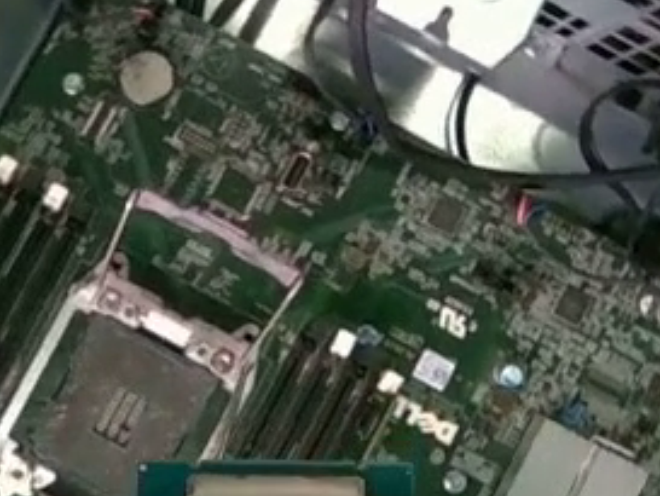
farther target (point (385,487), the dark square socket located at (107,407)):
The dark square socket located at (107,407)
farther target (point (475,61), point (540,320)):
Point (540,320)
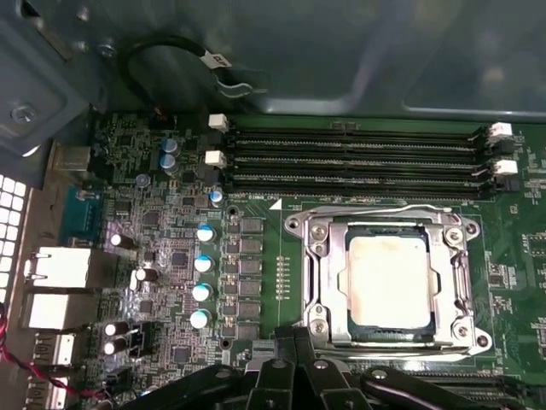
farther target (point (190,149), point (88,259)):
Point (190,149)
